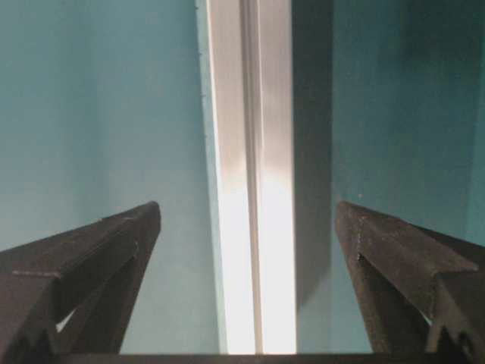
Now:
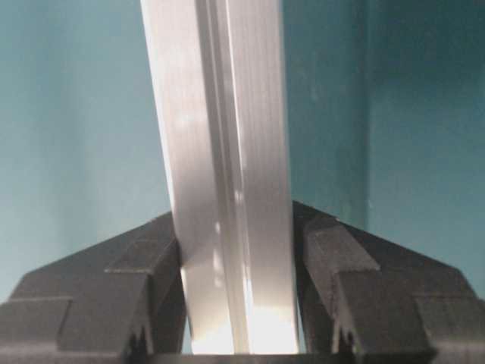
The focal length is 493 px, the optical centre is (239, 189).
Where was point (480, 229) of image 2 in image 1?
[464, 219]
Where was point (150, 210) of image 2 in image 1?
[159, 197]
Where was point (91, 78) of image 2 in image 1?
[110, 71]
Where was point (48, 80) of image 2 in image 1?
[71, 73]
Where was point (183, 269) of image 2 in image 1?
moved
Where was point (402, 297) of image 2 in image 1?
on the gripper
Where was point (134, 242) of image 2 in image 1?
on the gripper
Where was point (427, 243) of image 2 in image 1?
hidden
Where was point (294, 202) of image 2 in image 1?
moved
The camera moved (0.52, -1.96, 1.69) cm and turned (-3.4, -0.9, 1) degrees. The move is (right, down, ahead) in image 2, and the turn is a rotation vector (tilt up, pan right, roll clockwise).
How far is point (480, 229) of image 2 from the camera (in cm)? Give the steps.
Match in image 1: (464, 219)
Lens distortion: small
With the camera's turn undone = (464, 219) rotated by (3.4, 0.9, -1) degrees = (473, 186)
Shift in y = 186 - 229 = -43 px
Pixels from centre = 186 - 189 = -3 px
Depth = (focal length × move down - pixels from centre × move ahead) / shift = (493 × (-1.96) - (-3) × 1.69) / (-43) = (-966.28 - (-5.07)) / (-43) = -961.21 / (-43) = 22.4 cm
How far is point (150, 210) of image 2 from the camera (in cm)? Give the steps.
Match in image 1: (159, 197)
Lens distortion: small
With the camera's turn undone = (159, 197) rotated by (3.4, 0.9, -1) degrees = (167, 169)
Shift in y = 169 - 210 = -41 px
Pixels from centre = 169 - 189 = -20 px
Depth = (focal length × move down - pixels from centre × move ahead) / shift = (493 × (-1.96) - (-20) × 1.69) / (-41) = (-966.28 - (-33.8)) / (-41) = -932.48 / (-41) = 22.7 cm
